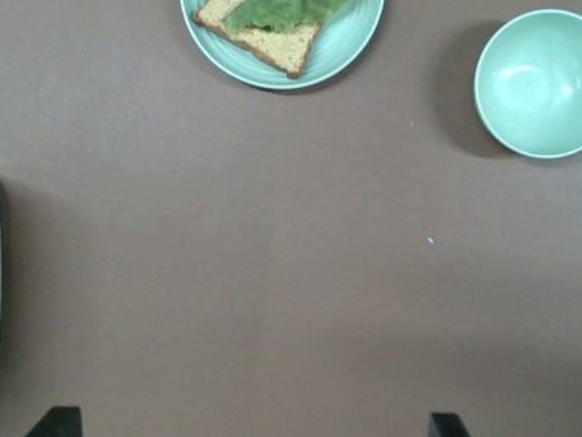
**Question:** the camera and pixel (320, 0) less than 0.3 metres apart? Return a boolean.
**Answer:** False

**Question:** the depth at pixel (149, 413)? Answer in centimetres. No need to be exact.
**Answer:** 61 centimetres

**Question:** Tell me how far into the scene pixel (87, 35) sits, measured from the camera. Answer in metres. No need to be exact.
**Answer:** 0.59 metres

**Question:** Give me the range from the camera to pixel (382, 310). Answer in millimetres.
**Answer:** 601 millimetres

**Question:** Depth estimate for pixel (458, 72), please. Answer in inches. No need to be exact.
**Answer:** 23 inches

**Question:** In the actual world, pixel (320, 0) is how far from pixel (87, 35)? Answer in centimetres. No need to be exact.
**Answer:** 24 centimetres

